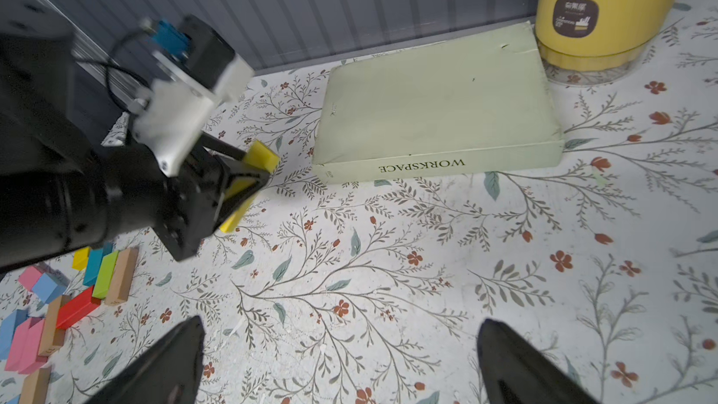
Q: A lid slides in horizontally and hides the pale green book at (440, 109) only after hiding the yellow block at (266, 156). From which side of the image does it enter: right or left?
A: left
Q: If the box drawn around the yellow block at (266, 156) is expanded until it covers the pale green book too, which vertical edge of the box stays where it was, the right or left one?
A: left
